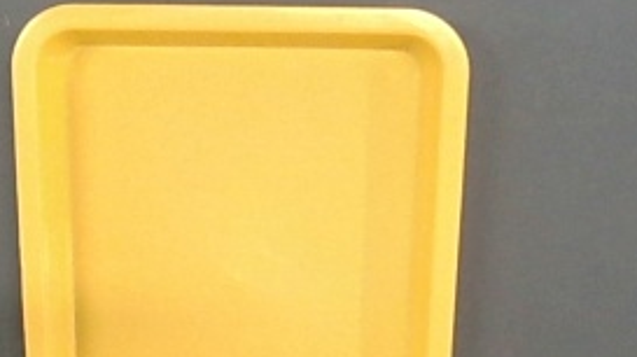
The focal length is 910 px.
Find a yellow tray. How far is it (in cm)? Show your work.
Position in the image: (239, 171)
Endpoints: (23, 262), (454, 274)
Apparent span = sqrt((454 - 23)^2 + (274 - 262)^2) = 431 px
Actual span: about 26.4 cm
Distance from the camera = focal length * actual span / apparent span = 910 * 26.4 / 431 = 55.7 cm
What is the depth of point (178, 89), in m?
0.55
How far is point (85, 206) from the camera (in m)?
0.57
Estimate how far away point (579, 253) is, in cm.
56.8
